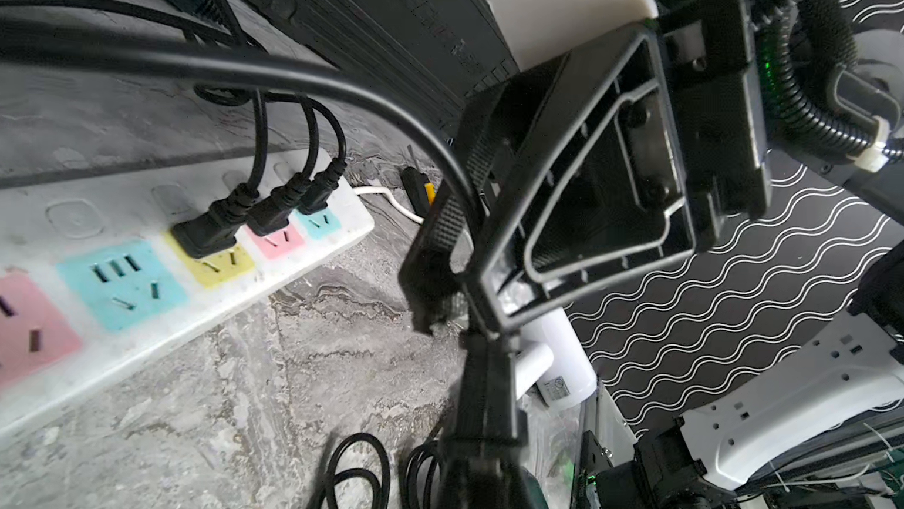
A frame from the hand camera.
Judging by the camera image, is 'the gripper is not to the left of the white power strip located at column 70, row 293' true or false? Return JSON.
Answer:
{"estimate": "true"}
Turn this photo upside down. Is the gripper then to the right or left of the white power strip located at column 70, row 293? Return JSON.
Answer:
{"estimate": "left"}
